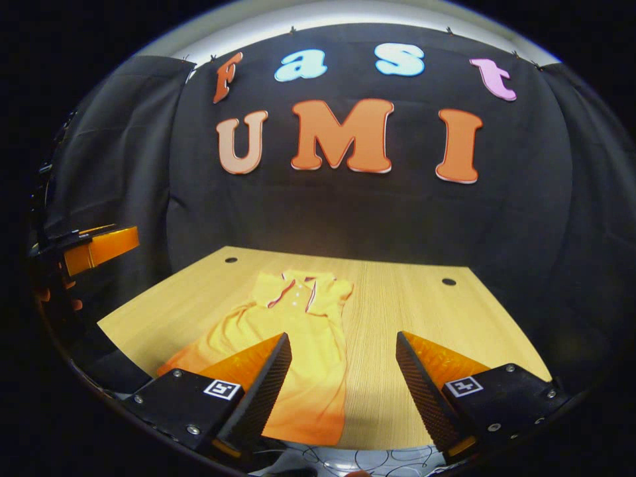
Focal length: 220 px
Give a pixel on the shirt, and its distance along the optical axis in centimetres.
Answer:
(313, 354), 32.8 cm
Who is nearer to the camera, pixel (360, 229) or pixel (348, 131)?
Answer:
Pixel (348, 131)
